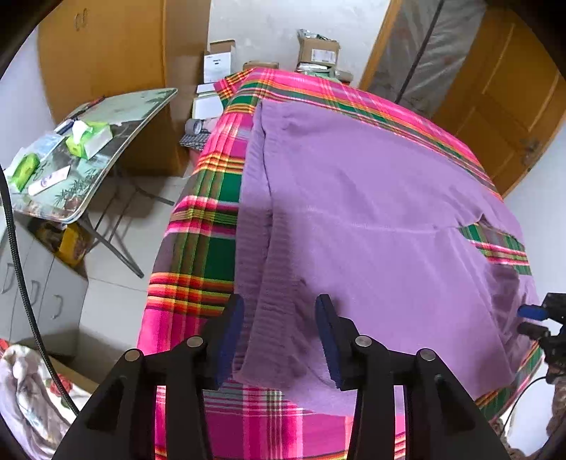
point x=222, y=292 vs point x=154, y=385 nearer ... Point x=154, y=385
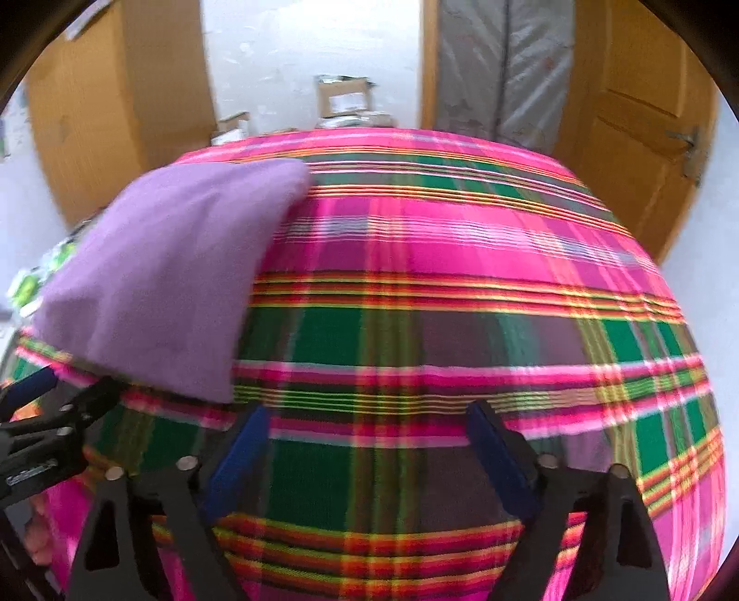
point x=190, y=465 vs point x=469, y=527 nearer ... Point x=190, y=465
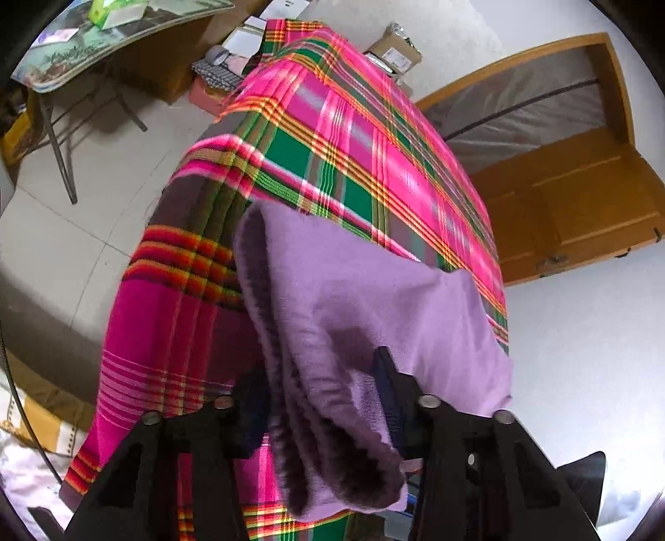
point x=207, y=266 vs point x=140, y=378 nearer ... Point x=140, y=378
